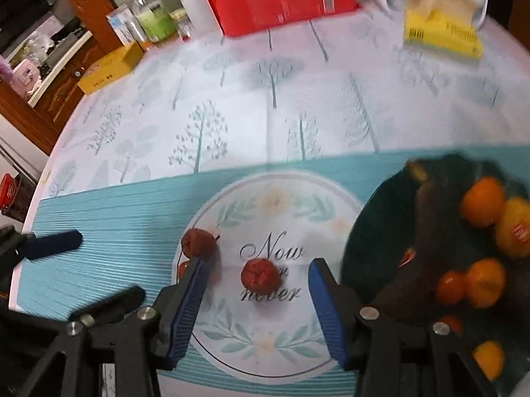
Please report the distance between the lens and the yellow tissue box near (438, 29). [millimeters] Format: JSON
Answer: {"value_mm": 242}
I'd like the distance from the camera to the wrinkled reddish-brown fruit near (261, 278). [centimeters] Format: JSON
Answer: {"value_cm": 19.1}
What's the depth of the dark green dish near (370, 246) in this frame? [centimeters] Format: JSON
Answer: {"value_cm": 18.2}
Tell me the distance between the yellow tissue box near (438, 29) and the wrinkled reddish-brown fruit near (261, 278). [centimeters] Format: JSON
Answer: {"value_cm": 40.9}
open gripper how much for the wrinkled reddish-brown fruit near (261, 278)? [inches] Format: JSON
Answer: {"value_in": 1.2}
